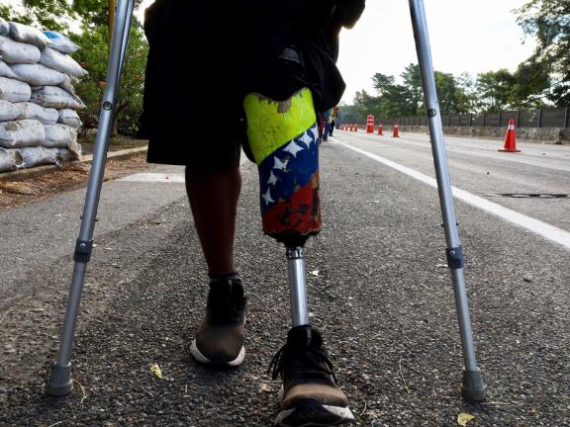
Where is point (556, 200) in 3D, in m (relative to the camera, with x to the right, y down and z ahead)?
(2.34, -0.12, 4.95)

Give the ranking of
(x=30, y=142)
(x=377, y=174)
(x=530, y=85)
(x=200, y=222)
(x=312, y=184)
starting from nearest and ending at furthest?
(x=312, y=184) → (x=200, y=222) → (x=30, y=142) → (x=377, y=174) → (x=530, y=85)

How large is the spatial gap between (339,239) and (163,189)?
2424 mm

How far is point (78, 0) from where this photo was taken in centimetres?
2080

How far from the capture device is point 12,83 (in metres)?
5.65

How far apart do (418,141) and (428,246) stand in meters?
17.9

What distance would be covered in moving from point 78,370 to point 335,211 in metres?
2.88

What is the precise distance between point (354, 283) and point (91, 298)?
3.36 feet

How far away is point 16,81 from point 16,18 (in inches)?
691

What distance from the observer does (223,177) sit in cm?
162

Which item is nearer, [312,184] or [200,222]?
[312,184]

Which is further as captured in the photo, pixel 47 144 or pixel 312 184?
pixel 47 144

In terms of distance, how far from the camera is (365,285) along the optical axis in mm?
2311

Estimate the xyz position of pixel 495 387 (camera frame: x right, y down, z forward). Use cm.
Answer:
(54, 45, 147)

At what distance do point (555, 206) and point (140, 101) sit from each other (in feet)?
31.5

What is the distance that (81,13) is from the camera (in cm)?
2172

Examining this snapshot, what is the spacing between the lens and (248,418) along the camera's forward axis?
1.30m

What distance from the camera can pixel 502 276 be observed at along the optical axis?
8.18 ft

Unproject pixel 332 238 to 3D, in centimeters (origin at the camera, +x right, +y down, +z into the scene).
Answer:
(26, 14, 320)

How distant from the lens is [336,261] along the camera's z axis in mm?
2693

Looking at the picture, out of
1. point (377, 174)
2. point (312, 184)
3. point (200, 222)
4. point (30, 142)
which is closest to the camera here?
point (312, 184)

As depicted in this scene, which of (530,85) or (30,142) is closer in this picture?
(30,142)

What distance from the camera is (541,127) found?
86.3 ft
